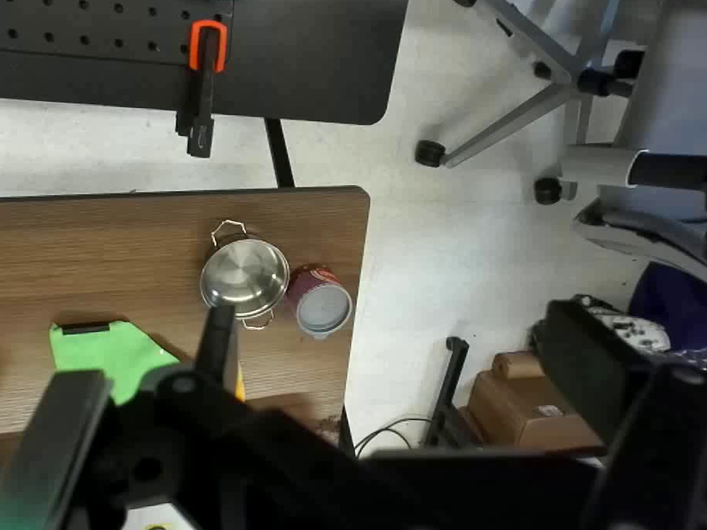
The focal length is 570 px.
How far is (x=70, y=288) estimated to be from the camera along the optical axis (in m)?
0.577

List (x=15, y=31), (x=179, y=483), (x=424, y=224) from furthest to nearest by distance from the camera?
(x=424, y=224)
(x=15, y=31)
(x=179, y=483)

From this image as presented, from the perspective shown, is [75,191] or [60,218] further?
[75,191]

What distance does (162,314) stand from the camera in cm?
62.6

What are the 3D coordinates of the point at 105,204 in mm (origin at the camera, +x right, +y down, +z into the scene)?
(-249, -61, 552)

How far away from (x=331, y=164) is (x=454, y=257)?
46.4 centimetres

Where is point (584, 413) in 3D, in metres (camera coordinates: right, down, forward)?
(0.057, 0.037, 0.149)

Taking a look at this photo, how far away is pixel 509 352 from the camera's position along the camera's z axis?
72.54 inches

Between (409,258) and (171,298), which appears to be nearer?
(171,298)

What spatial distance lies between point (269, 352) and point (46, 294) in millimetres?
262

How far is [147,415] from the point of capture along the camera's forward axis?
0.112 m

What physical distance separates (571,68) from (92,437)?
1.254 metres

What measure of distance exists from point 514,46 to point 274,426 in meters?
1.475

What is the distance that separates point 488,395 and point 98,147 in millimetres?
1270

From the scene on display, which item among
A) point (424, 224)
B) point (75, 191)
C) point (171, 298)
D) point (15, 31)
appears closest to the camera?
point (15, 31)

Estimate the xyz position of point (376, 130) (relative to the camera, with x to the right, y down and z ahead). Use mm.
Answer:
(52, -325, 1390)

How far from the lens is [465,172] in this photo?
1526mm

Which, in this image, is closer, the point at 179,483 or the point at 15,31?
the point at 179,483

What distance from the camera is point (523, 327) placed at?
1.827 m

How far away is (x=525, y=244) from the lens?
1.687 m

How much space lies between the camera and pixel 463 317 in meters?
1.729

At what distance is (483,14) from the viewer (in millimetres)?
1340

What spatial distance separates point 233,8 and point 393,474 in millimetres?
503
